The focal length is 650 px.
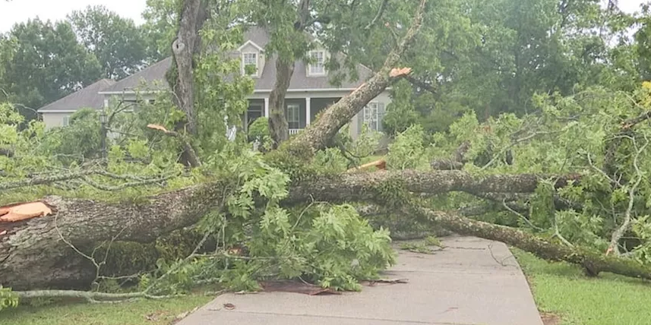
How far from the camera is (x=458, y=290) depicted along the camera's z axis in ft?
18.4

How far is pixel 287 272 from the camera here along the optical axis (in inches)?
225

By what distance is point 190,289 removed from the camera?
560 centimetres

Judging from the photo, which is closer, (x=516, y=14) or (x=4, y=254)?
(x=4, y=254)

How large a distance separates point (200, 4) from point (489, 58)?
19.5m

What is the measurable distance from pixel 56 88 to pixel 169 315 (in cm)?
4452

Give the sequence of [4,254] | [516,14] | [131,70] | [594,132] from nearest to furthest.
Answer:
[4,254], [594,132], [516,14], [131,70]

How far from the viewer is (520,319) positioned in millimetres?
4659

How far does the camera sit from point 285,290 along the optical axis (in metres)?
5.58

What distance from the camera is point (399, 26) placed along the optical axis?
16.1 metres

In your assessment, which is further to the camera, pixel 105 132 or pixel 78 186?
pixel 105 132

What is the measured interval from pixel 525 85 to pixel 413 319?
25.3 metres

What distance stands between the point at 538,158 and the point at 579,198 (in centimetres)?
111

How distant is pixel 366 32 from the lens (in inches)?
606

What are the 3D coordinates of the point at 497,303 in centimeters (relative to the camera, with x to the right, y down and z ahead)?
(130, 107, 515)

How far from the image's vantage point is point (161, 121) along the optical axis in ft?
34.3

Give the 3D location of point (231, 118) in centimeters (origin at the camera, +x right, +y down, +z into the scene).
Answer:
(-150, -70, 1016)

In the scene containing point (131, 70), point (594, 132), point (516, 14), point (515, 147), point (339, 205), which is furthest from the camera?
point (131, 70)

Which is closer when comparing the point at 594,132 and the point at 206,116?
the point at 594,132

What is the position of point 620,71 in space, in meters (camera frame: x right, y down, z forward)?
(10.15, -3.16, 23.18)

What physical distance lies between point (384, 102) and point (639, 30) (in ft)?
63.4

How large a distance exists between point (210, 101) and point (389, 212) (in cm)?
407

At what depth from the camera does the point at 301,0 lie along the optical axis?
14.7m
